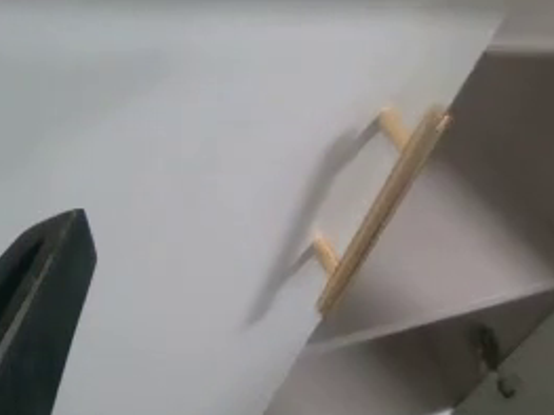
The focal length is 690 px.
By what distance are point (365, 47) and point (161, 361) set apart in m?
0.208

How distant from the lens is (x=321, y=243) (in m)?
0.354

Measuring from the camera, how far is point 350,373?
34.77 inches

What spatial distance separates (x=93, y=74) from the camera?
20.1 cm

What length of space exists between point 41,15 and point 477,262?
0.586 m

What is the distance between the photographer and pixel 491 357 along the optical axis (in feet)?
2.696

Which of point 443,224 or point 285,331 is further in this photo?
point 443,224

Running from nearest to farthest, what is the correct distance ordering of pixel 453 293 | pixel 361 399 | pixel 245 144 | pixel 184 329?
pixel 245 144 → pixel 184 329 → pixel 453 293 → pixel 361 399

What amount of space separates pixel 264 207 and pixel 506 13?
0.130 metres

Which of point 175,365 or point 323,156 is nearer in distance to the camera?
point 323,156

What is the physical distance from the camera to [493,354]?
81.8 cm

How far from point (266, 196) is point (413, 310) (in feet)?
1.170

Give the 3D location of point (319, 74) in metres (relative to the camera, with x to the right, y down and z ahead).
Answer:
(0.015, -0.047, 0.250)

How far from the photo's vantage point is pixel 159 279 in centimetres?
30.8

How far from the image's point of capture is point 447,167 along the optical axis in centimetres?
77.2

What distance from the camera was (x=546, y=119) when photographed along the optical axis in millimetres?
728

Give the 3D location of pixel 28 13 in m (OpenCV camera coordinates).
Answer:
(-0.062, -0.048, 0.177)

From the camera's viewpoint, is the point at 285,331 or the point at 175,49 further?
the point at 285,331

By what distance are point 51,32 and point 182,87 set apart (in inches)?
1.89

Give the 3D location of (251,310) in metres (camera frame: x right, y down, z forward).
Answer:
(-0.014, 0.057, 0.376)

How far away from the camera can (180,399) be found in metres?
0.422

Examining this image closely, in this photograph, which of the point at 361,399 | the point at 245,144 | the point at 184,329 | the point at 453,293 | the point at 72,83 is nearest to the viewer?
the point at 72,83

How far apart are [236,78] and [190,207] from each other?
0.065 m
